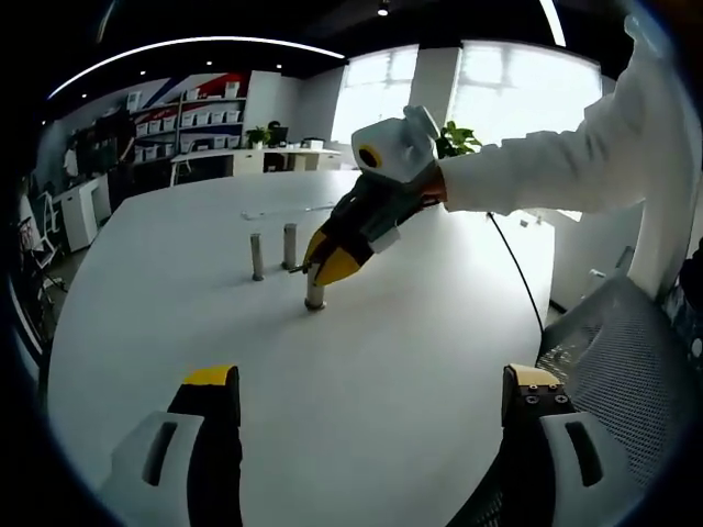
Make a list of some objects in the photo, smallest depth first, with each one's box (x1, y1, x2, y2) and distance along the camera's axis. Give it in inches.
1. green potted plant: [436, 121, 482, 159], 30.9 in
2. white desk: [170, 148, 341, 187], 93.0 in
3. white cabinet: [233, 150, 264, 176], 94.9 in
4. green potted plant: [246, 126, 270, 149], 105.2 in
5. white storage bin: [194, 111, 210, 126], 125.3 in
6. white storage bin: [225, 110, 241, 123], 142.6 in

